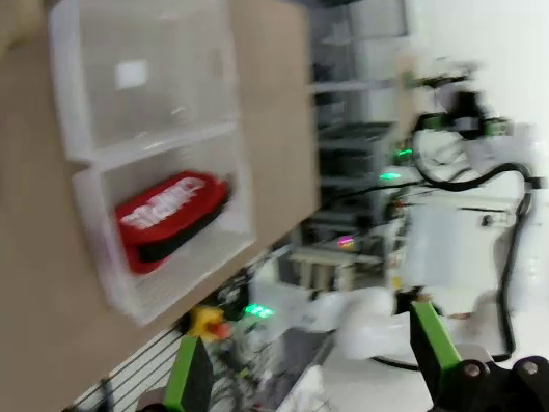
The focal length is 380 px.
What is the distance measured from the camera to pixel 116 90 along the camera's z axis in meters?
0.475

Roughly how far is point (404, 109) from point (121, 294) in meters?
2.251

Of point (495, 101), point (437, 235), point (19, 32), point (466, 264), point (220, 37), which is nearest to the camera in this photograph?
point (19, 32)

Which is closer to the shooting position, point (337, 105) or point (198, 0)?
point (198, 0)

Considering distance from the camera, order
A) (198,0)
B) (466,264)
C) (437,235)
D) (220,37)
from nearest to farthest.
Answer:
1. (198,0)
2. (220,37)
3. (437,235)
4. (466,264)

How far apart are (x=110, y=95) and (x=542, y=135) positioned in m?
4.416

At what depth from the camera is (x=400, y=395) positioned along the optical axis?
2992 millimetres

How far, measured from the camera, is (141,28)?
1.626 ft

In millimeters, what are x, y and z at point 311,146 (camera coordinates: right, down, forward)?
(107, -171, 1075)

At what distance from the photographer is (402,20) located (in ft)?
11.830

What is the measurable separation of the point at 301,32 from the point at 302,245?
7.735 feet

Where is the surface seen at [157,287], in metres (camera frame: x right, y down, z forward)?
(-0.174, 0.120, 0.531)

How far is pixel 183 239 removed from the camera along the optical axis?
1.570ft

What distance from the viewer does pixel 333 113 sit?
3306 millimetres

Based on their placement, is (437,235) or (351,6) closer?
(437,235)

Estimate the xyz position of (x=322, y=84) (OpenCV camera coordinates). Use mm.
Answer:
(308, -805, 2397)

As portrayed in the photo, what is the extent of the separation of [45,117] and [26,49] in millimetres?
88

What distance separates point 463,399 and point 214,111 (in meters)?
0.590

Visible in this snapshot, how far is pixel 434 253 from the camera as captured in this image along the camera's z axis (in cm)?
251.9

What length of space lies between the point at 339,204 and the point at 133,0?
2563mm

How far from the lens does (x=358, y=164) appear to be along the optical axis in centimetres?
270.2

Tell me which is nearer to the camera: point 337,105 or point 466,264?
point 337,105

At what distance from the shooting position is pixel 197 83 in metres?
0.607
